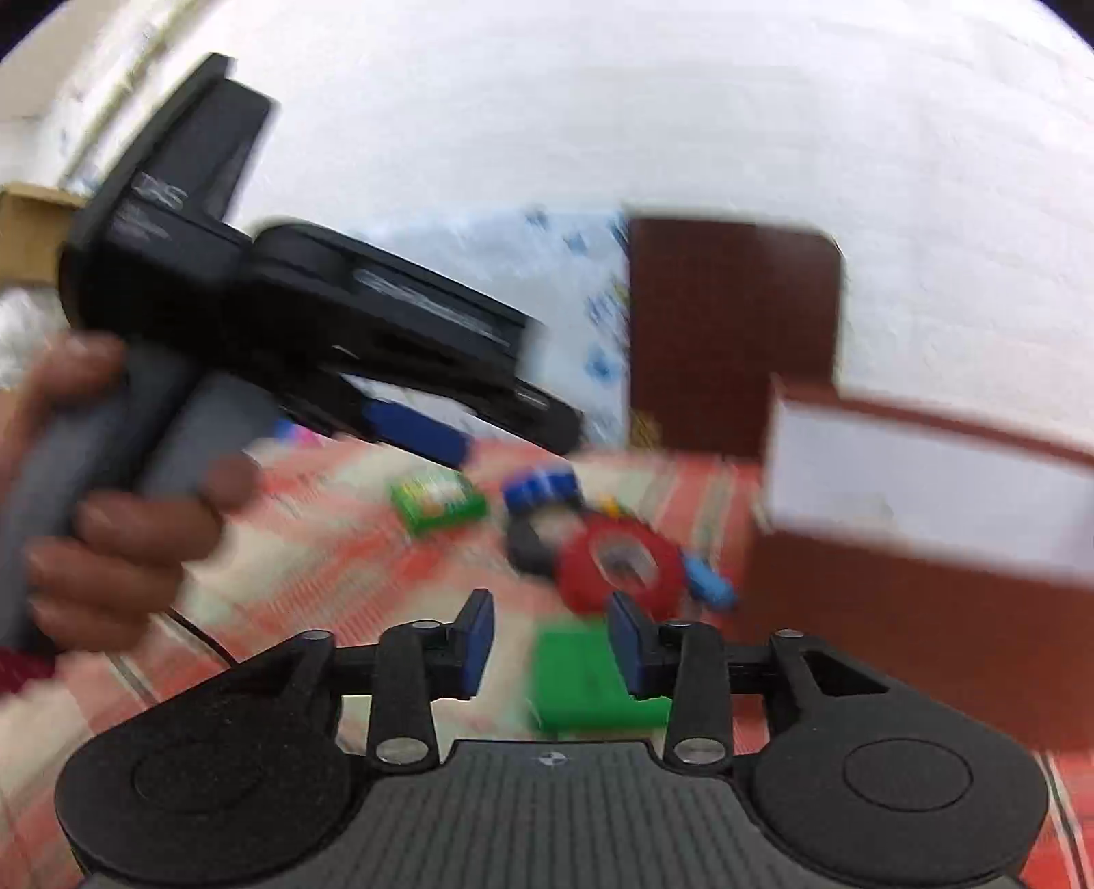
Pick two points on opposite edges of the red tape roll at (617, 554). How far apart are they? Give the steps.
Real size ≈ 7.4 cm
Opposite edges: (558, 561), (685, 572)
Size in pixels = √((685 − 558)² + (572 − 561)²) = 127 px
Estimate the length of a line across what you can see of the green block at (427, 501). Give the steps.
Real size ≈ 6.2 cm
Opposite edges: (397, 510), (477, 489)
Size in pixels = √((477 − 397)² + (510 − 489)²) = 83 px
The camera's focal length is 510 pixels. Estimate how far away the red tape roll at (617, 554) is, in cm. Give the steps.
Depth = focal length × real size ÷ size in pixels = 510 × 7.4 ÷ 127 = 29.7 cm
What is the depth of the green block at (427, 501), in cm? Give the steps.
Depth = focal length × real size ÷ size in pixels = 510 × 6.2 ÷ 83 = 38.1 cm
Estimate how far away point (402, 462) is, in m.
0.485
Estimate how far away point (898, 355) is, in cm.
40.6
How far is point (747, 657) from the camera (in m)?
0.085
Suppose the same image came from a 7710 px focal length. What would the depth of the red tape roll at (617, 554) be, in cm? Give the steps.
Depth = focal length × real size ÷ size in pixels = 7710 × 7.4 ÷ 127 = 449.2 cm
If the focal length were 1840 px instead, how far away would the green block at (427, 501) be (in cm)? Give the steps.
Depth = focal length × real size ÷ size in pixels = 1840 × 6.2 ÷ 83 = 137.4 cm
